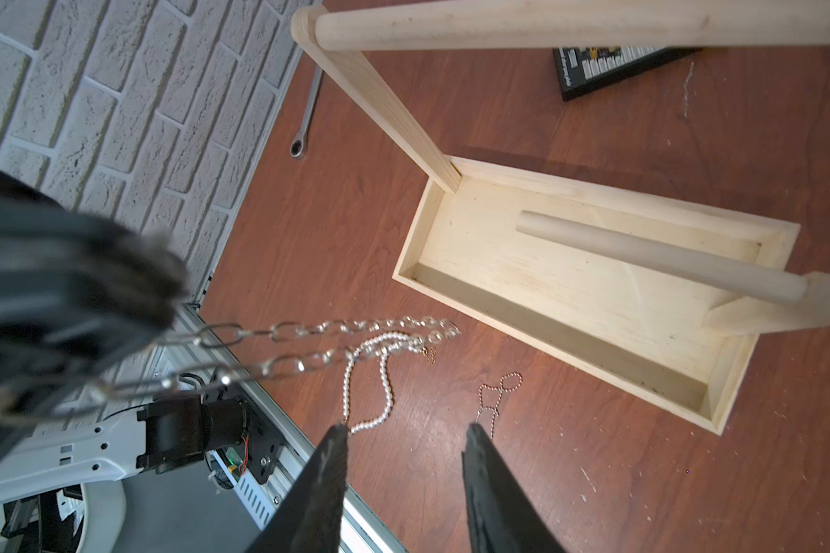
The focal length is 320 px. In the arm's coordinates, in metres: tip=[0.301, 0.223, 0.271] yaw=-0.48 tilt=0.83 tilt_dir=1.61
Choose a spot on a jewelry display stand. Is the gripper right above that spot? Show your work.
Jewelry display stand: at (510, 289)
Spot straight below the gripper: (531, 375)
Gap right in the image ≈ -0.015 m
Gap up in the image ≈ 0.081 m
Image right, in the arm's axes = (cos(yaw), sin(yaw)) = (cos(-0.48), sin(-0.48)) = (0.887, -0.462)
Image up, in the arm's axes = (-sin(yaw), cos(yaw)) = (0.462, 0.887)
Move = gap right × image right + gap up × image up = -0.015 × (0.887, -0.462) + 0.081 × (0.462, 0.887) = (0.024, 0.079) m
Goal = tip + move = (0.301, 0.223) + (0.024, 0.079) = (0.325, 0.302) m
Length of the move = √(0.024² + 0.079²) = 0.083 m
Lined up (within 0.02 m)? 0.083 ≥ 0.02, so no
